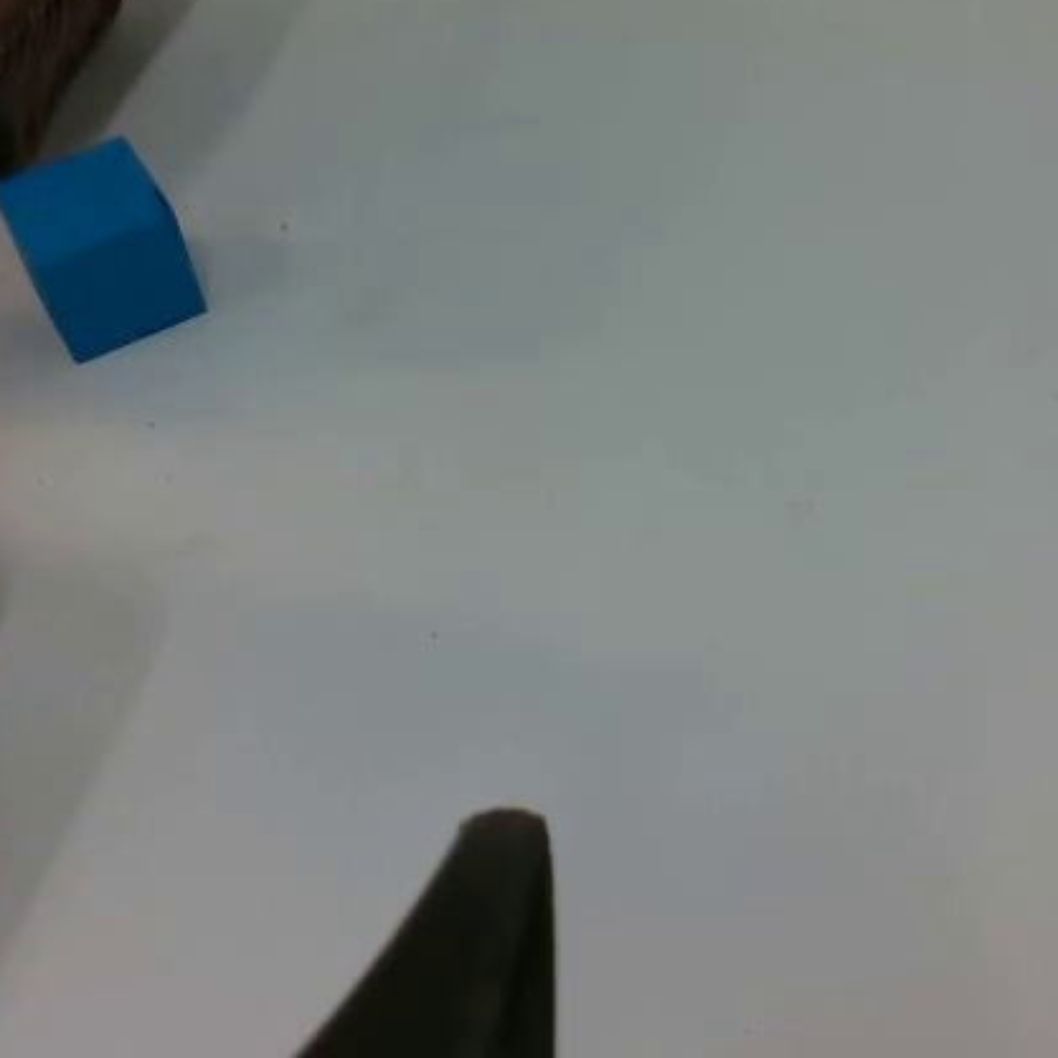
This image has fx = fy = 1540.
- If only the left half of the picture were blacked out, would the blue cube located at [95, 227] be mostly blacked out too?
= yes
- A card covers exactly one half of the image, right or left. Which half must it be if the blue cube located at [95, 227] is showing?
= right
